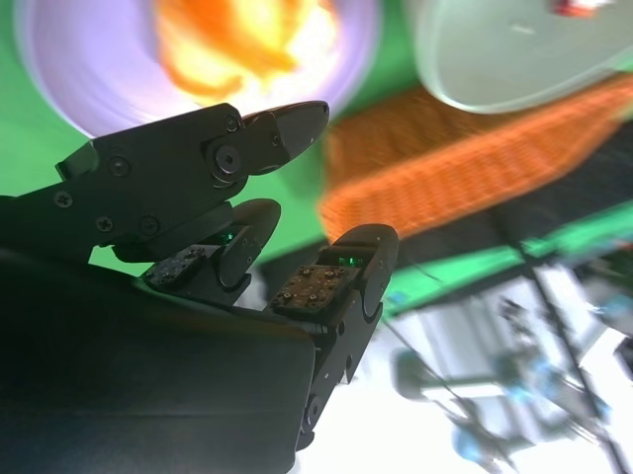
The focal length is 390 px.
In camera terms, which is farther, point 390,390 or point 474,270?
point 390,390

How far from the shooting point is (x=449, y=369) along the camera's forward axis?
71.85 inches

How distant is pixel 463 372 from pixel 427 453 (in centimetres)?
41.7

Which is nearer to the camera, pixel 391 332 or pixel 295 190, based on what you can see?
pixel 295 190

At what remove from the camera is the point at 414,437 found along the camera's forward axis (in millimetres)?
1823

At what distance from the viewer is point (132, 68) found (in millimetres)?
229

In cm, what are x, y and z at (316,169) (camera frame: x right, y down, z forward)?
(-0.5, -7.4, 42.6)

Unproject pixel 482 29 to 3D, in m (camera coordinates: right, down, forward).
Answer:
(0.105, -0.136, 0.250)

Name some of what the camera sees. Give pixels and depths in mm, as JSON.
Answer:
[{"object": "orange woven wicker basket", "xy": [465, 178], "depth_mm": 465}]

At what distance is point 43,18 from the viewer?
188 mm

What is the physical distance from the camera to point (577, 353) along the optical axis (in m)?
0.810

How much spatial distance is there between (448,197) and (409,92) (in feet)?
0.539

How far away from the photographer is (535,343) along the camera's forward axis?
54.04 inches

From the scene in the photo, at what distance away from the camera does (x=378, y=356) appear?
6.342ft

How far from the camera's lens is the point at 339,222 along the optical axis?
39.7cm

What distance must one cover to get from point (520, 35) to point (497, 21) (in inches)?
0.71

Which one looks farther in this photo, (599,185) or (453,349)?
(453,349)

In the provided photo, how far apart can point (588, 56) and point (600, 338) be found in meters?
1.536
